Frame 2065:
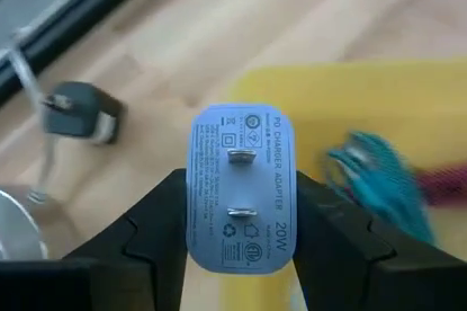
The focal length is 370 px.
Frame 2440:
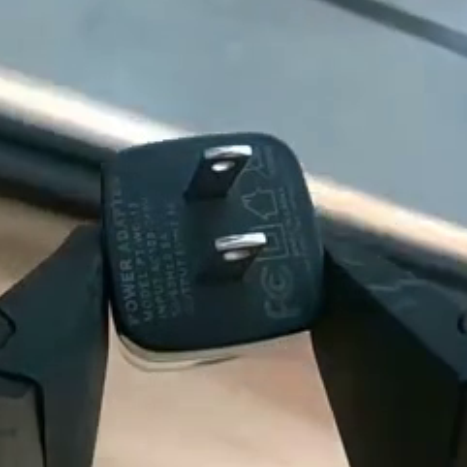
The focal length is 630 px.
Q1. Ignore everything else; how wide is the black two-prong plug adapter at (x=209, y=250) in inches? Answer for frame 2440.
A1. 1.2

